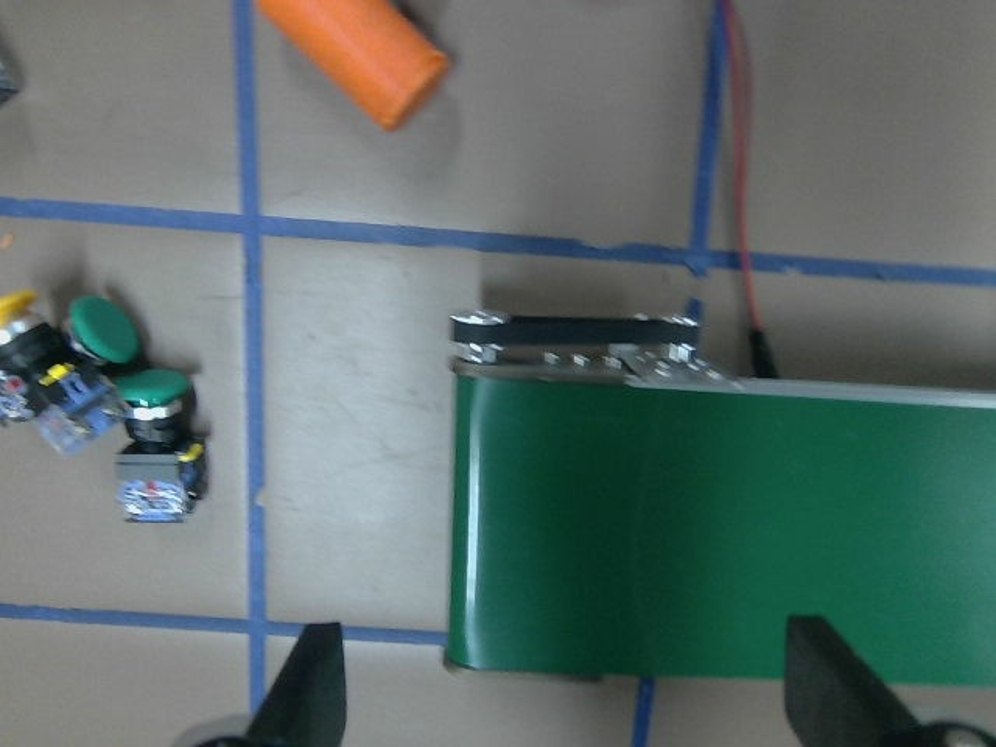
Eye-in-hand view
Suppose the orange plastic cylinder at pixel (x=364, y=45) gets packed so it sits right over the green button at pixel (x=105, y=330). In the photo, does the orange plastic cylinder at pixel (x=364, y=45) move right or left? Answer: Left
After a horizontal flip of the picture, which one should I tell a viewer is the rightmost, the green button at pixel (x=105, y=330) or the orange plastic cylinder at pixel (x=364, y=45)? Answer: The green button
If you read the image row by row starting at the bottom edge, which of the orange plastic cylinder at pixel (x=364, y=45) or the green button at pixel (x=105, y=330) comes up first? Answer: The green button
